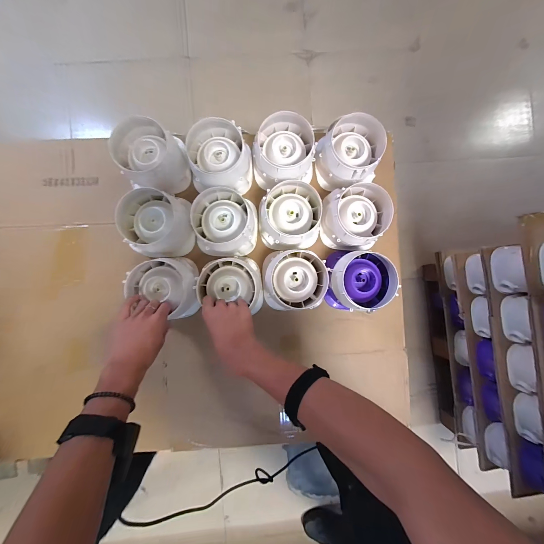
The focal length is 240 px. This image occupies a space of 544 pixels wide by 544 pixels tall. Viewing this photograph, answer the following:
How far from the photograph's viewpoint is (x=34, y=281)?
530 mm

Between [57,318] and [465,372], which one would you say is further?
[465,372]

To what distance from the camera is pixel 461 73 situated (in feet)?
4.24

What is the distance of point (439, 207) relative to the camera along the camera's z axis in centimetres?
105.9

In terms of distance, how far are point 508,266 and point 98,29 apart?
1728mm

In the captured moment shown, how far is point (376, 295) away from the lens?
533 mm

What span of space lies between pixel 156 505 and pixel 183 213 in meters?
1.15

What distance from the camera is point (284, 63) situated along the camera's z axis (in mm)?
1050

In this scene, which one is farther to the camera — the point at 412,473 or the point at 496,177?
the point at 496,177

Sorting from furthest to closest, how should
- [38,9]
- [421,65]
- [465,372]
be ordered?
[421,65]
[38,9]
[465,372]

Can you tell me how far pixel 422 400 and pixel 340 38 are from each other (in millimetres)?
1656

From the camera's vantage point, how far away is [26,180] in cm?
56.0

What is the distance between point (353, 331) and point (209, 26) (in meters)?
1.31

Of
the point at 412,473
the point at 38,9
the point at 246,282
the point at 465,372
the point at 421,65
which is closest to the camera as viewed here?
the point at 412,473

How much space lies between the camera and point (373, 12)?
1.01 meters

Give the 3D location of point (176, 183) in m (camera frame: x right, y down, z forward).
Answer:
(-0.208, -0.192, 0.528)

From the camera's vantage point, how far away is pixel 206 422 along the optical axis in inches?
22.20

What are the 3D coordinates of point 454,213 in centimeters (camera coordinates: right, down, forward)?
(76.0, -24.6, 101.2)

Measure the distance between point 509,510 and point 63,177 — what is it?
2.05 m

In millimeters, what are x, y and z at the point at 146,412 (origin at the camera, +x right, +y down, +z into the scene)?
(-279, 312, 543)

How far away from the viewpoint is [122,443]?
0.31 m

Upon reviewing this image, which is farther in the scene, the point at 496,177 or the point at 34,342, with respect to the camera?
the point at 496,177

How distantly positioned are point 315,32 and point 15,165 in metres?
1.19
